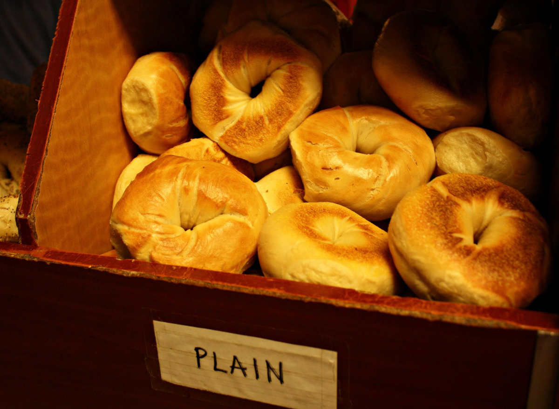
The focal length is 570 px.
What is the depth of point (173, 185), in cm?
44.7
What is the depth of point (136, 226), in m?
0.43
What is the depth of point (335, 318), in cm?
33.7
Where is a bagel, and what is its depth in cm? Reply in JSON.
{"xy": [470, 242], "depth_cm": 37.8}
